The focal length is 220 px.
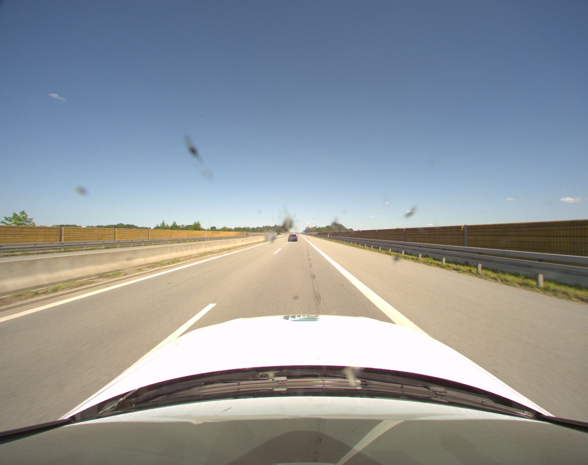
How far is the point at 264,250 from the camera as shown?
2076 centimetres

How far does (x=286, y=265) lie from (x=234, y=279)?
3.72 m

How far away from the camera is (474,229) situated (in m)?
10.2

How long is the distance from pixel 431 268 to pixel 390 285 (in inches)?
167

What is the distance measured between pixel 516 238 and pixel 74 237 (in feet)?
110

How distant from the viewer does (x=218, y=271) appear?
8944mm

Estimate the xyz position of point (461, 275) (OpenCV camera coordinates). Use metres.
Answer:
(5.62, 1.51, 7.55)

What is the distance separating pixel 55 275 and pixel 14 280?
0.94m

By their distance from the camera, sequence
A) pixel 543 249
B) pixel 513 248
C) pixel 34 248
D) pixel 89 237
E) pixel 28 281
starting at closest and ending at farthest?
pixel 28 281, pixel 543 249, pixel 513 248, pixel 34 248, pixel 89 237

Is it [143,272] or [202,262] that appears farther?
[202,262]

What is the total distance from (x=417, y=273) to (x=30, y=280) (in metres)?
11.8

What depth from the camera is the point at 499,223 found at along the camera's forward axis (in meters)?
8.93

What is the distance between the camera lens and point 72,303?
5030 millimetres

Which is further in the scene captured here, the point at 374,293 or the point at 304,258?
the point at 304,258

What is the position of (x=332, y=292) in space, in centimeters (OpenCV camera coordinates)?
(88, 155, 562)

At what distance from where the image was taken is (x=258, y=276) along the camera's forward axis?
775cm

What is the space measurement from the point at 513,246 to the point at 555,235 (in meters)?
1.40

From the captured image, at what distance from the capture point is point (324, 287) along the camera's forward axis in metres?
6.13

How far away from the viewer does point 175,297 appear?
5401 mm

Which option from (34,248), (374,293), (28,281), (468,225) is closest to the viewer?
(374,293)

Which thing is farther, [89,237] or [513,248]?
[89,237]

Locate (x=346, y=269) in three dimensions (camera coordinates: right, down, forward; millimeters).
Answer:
(2000, 1561, 9065)

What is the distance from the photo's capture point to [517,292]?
5374mm
